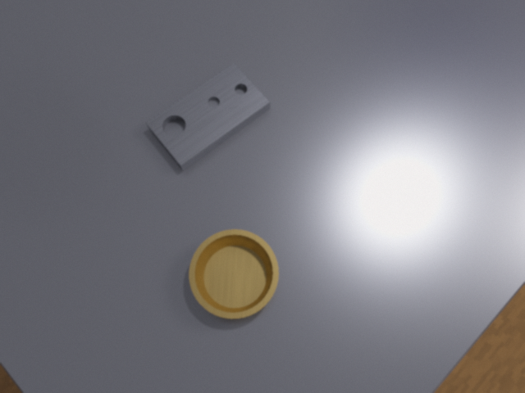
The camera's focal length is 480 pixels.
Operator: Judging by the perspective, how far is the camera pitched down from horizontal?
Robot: 71 degrees
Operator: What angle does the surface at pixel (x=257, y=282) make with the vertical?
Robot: 90 degrees
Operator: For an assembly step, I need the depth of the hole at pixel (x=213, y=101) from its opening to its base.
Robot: 5 millimeters
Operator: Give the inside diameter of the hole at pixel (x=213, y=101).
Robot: 11 millimeters
